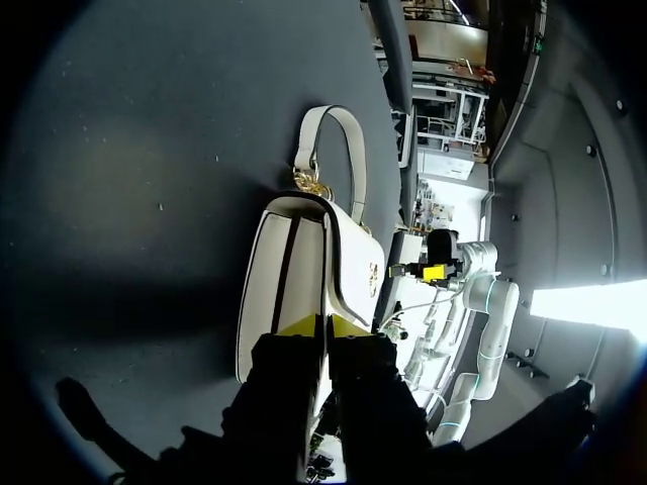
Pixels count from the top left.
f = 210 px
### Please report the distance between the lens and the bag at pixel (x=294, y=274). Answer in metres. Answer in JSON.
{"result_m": 0.116}

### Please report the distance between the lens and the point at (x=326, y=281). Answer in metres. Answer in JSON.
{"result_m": 0.108}

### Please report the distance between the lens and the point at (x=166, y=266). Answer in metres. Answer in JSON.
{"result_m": 0.077}

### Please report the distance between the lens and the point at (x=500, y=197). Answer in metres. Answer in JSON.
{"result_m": 3.882}

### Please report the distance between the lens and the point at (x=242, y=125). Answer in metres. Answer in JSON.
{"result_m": 0.101}

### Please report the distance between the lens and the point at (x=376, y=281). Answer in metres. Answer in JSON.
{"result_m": 0.195}

